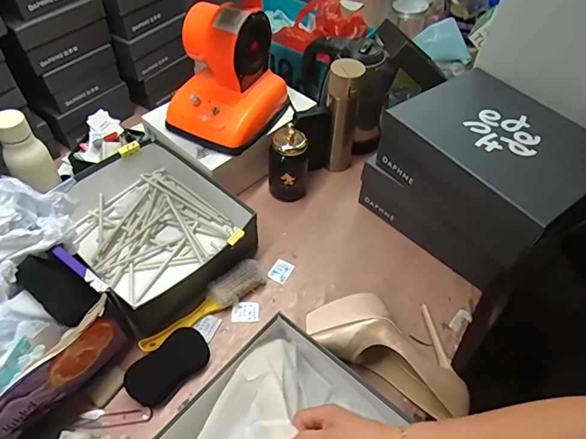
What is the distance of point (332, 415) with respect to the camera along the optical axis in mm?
474

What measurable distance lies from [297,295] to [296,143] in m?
0.28

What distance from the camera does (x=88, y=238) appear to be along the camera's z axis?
801mm

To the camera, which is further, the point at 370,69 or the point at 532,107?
the point at 370,69

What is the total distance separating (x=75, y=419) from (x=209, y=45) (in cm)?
63.3

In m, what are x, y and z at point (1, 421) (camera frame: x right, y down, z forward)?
(-0.351, 0.244, 0.516)

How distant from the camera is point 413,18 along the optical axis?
105.5cm

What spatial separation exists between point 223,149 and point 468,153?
430mm

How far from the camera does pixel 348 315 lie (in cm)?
66.3

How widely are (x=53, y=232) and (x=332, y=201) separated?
517 millimetres

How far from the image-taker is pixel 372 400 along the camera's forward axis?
1.838ft

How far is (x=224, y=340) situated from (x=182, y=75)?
2.249 feet

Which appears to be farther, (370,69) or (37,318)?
(370,69)

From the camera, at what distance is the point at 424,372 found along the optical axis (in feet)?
1.99

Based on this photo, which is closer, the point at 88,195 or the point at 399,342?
the point at 399,342

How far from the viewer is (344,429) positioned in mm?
454

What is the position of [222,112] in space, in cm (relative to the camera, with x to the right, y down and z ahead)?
(-13.0, -19.7, 78.6)

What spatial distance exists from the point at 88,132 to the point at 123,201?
18.6 cm

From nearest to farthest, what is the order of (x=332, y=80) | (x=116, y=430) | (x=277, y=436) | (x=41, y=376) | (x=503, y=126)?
(x=277, y=436)
(x=41, y=376)
(x=116, y=430)
(x=503, y=126)
(x=332, y=80)

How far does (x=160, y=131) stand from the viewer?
2.786 feet

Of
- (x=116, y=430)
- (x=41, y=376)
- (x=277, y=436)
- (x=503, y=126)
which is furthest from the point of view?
(x=503, y=126)

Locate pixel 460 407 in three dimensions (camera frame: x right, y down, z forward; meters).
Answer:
(0.231, 0.259, 0.589)

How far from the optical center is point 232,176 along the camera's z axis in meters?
0.84
